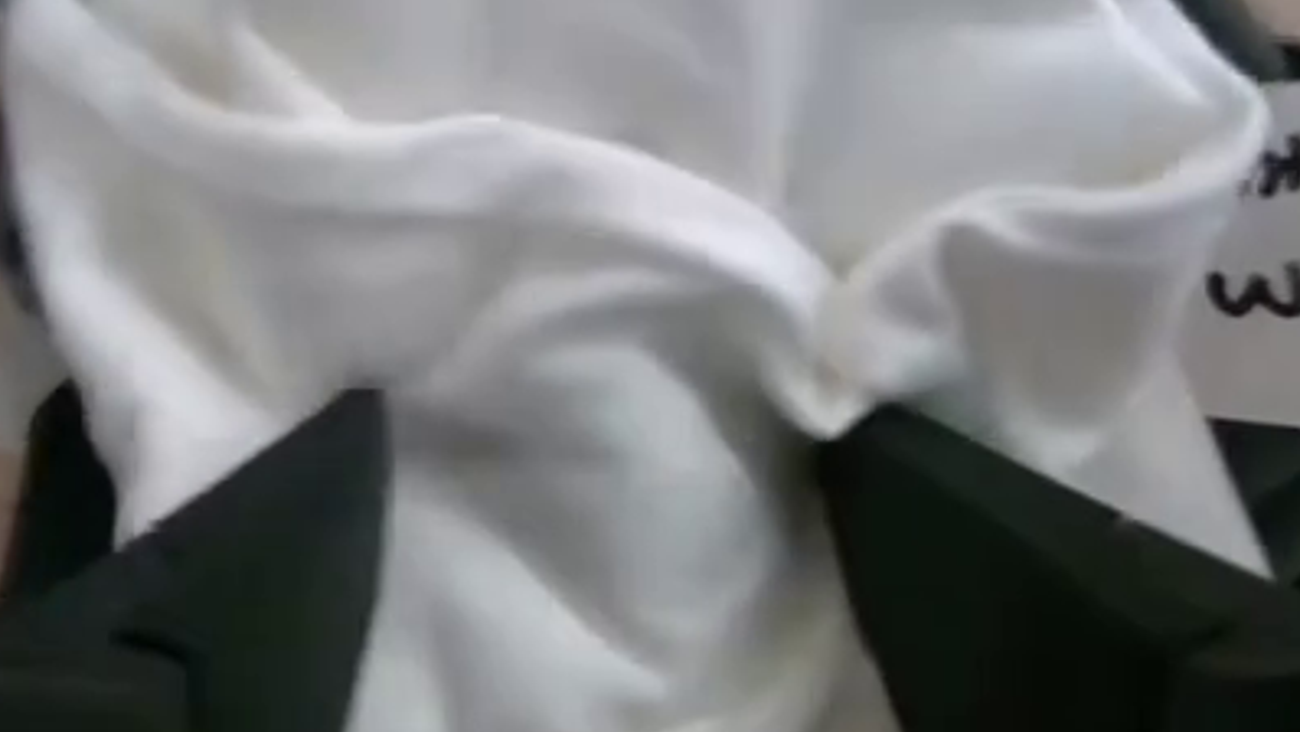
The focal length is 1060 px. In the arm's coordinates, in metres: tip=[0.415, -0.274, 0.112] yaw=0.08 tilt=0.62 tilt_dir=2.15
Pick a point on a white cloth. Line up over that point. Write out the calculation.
White cloth: pixel (566, 279)
Going straight down, the gripper lands at: (623, 428)
Gap right in the picture ≈ -0.002 m
Gap up in the picture ≈ 0.013 m
Picture right, in the arm's axes = (cos(yaw), sin(yaw)) = (cos(0.08), sin(0.08)) = (0.997, 0.080)
Picture up, in the arm's axes = (-sin(yaw), cos(yaw)) = (-0.080, 0.997)
Move = gap right × picture right + gap up × picture up = -0.002 × (0.997, 0.080) + 0.013 × (-0.080, 0.997) = (-0.003, 0.013) m
Goal = tip + move = (0.415, -0.274) + (-0.003, 0.013) = (0.412, -0.261) m
Distance to move = √((-0.003)² + 0.013²) = 0.013 m
Already lined up (within 0.02 m)? 0.013 < 0.02, so yes
